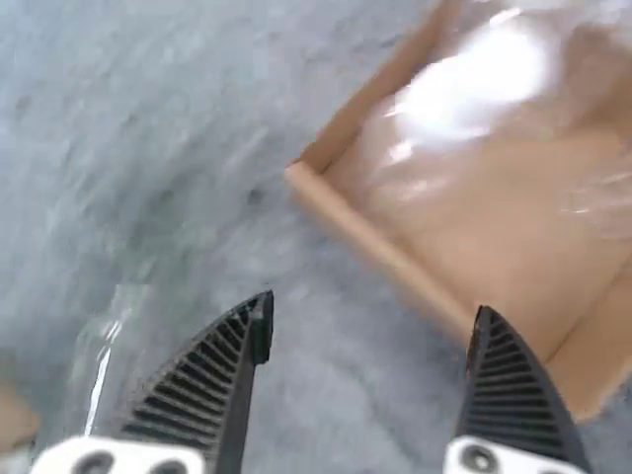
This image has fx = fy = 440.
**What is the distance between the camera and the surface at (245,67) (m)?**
0.284

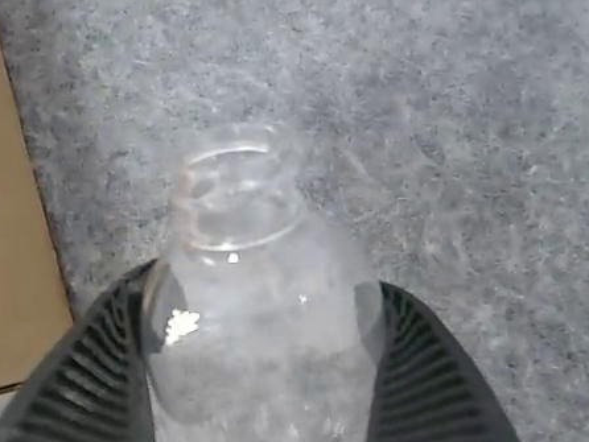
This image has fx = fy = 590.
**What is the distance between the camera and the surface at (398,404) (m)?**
0.096

